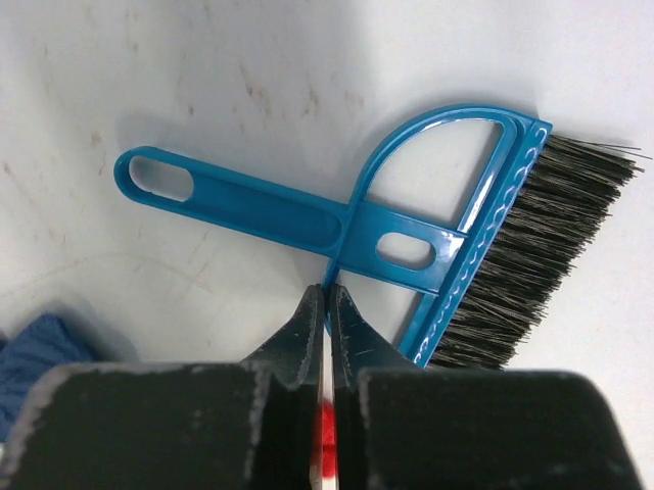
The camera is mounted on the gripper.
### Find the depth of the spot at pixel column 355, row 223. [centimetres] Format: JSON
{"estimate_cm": 14.0}

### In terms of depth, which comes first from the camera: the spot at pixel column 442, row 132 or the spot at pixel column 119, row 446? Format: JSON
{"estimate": "spot at pixel column 119, row 446"}

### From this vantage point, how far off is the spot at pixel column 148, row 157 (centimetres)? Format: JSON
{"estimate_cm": 13.3}

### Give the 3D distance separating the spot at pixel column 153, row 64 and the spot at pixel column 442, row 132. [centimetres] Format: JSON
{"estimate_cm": 9.5}

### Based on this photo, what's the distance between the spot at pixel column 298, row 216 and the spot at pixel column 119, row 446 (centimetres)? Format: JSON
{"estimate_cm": 11.3}

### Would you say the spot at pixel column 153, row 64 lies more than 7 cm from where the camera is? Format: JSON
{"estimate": true}

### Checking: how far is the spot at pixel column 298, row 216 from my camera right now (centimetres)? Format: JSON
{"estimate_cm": 14.1}

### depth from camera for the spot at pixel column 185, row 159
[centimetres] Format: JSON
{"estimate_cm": 13.3}

